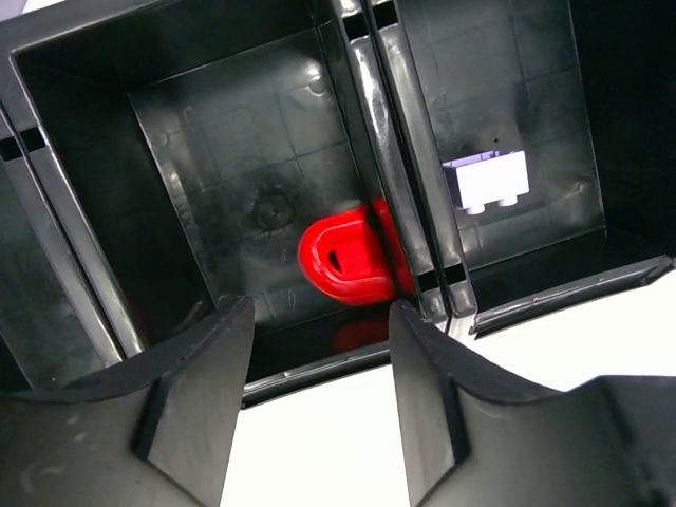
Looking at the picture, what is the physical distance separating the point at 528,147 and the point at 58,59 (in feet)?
0.68

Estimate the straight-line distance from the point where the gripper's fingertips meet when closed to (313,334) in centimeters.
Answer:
7.2

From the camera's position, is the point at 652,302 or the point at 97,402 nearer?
the point at 97,402

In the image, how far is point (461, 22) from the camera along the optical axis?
196 mm

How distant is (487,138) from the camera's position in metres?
0.21

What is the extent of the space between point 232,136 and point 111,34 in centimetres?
7.6

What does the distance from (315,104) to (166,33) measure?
0.248 ft

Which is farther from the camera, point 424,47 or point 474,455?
point 424,47

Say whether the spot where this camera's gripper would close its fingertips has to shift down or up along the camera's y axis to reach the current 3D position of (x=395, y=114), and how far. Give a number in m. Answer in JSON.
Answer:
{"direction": "up", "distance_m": 0.065}

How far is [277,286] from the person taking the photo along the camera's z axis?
0.23 m

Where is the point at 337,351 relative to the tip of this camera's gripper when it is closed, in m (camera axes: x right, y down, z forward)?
(0.007, 0.026, 0.045)

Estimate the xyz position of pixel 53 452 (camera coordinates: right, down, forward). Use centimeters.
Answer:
(-3.4, 2.4, 5.0)

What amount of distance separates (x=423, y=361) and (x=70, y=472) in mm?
68

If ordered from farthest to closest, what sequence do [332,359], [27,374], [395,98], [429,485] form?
1. [27,374]
2. [332,359]
3. [395,98]
4. [429,485]

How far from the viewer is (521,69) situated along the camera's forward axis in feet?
0.66

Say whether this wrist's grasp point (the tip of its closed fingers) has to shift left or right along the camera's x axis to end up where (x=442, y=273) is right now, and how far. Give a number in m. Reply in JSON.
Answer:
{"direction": "right", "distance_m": 0.044}

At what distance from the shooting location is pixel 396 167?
13.9cm

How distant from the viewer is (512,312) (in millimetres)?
188

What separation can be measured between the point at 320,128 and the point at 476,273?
0.11m

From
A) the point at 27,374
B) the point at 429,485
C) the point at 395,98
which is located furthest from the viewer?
the point at 27,374

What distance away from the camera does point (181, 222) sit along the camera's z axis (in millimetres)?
216

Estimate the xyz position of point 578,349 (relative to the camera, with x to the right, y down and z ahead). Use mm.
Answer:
(145, 53, 242)

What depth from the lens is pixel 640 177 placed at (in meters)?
0.19

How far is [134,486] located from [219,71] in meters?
0.18

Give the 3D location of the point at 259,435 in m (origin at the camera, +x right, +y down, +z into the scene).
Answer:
(-0.045, 0.107, 0.251)

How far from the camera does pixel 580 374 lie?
0.25 meters

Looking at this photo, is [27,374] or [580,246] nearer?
[580,246]
